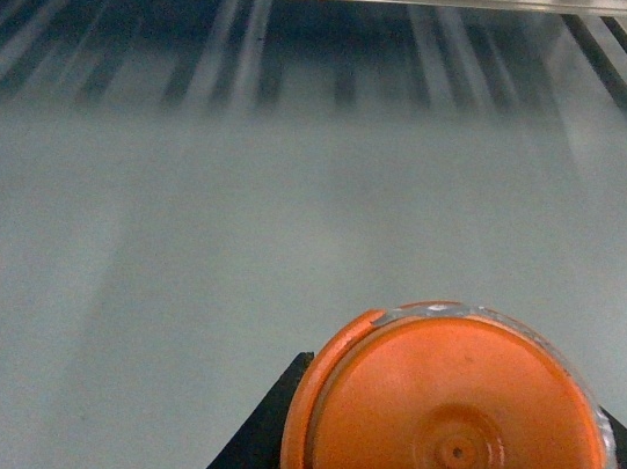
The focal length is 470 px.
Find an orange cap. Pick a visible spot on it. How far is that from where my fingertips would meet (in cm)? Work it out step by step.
Where the fingertips would meet: pixel (413, 373), depth ~ 10.1 cm
Orange cap: pixel (438, 419), depth ~ 6.3 cm
Ahead = object depth - fingertip depth = 6.3 - 10.1 = -3.8 cm
Right of the fingertips ~ 0.0 cm
Down from the fingertips ~ -0.2 cm
Distance = sqrt(ahead**2 + right**2 + down**2) = sqrt((-3.8)**2 + 0.0**2 + (-0.2)**2) = 3.8 cm
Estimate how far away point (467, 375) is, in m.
0.065
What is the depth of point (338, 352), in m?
0.070
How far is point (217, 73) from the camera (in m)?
1.067
